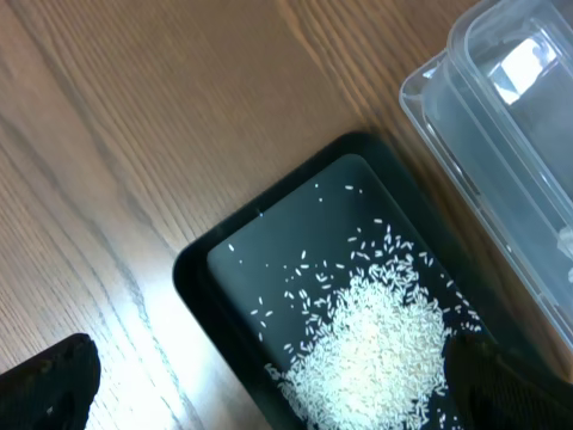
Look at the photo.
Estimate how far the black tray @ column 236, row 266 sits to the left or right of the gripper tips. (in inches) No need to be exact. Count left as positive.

1

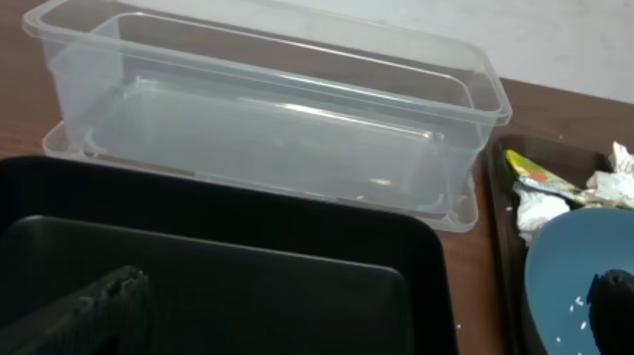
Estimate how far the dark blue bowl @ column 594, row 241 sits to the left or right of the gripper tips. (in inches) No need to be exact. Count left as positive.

-6

